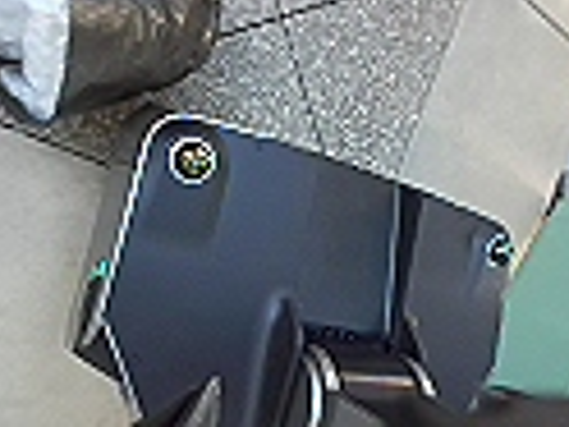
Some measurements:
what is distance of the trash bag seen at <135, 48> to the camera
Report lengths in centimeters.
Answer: 47.8 centimeters.
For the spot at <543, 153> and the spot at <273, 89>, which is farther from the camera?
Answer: The spot at <543, 153>.
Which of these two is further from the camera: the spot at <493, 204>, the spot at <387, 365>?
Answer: The spot at <493, 204>.
